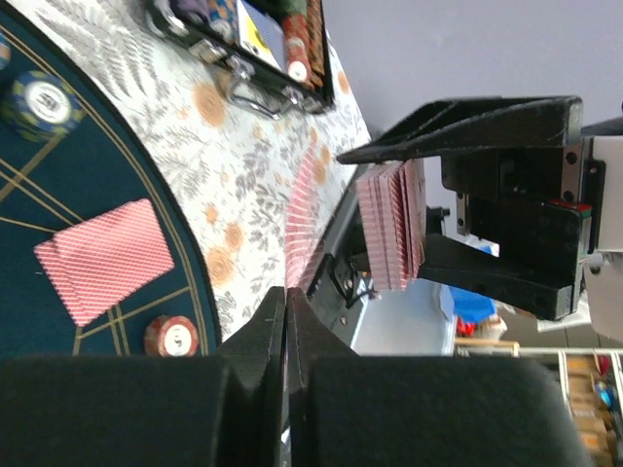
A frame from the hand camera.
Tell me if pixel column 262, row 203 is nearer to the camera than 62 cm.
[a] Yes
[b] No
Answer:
a
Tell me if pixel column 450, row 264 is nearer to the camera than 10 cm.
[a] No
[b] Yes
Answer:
a
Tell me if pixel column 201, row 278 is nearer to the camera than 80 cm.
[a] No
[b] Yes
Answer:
b
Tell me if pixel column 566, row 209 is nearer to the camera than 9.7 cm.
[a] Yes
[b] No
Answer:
b
